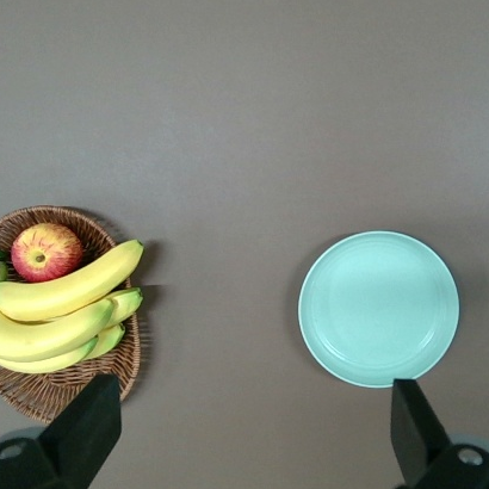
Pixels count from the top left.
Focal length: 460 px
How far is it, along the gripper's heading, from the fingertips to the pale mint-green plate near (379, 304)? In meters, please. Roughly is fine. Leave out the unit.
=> 0.42
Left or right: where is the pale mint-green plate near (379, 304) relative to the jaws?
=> right
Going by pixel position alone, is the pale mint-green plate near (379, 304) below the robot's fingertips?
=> no
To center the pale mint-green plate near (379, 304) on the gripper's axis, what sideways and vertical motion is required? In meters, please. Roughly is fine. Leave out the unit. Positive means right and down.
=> (0.13, 0.07)
